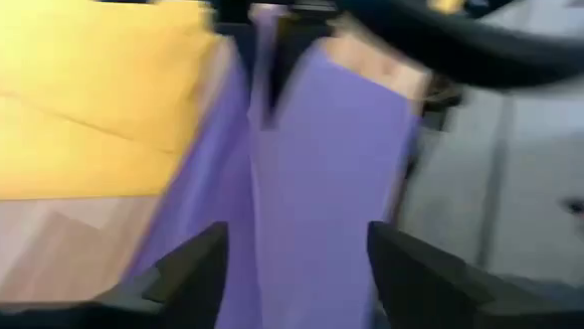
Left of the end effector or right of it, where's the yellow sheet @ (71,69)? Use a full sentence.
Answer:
To grasp the yellow sheet @ (71,69), the jaws have to slide left.
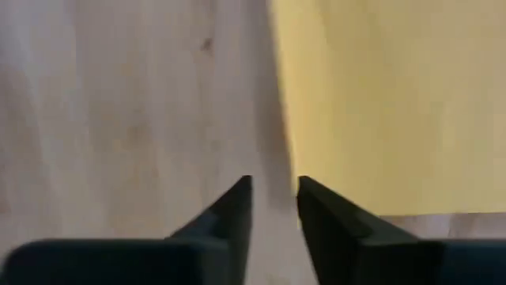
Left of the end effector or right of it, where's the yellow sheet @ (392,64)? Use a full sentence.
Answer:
To grasp the yellow sheet @ (392,64), the jaws have to slide right.
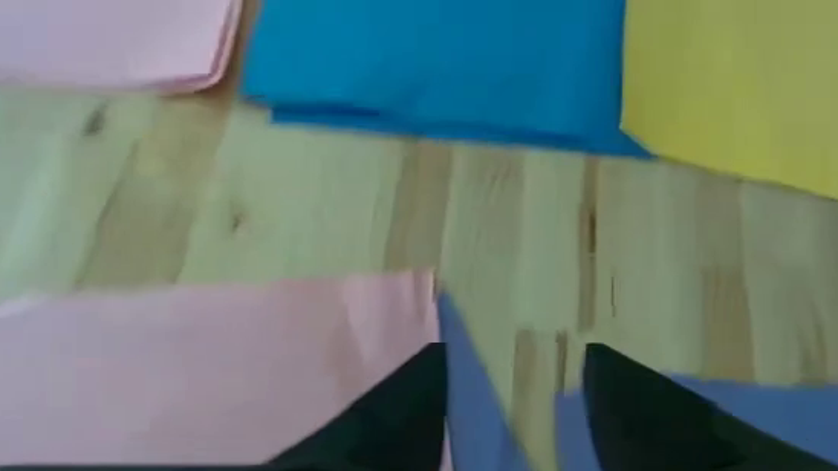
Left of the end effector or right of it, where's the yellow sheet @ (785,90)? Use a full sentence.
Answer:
To grasp the yellow sheet @ (785,90), the jaws have to slide right.
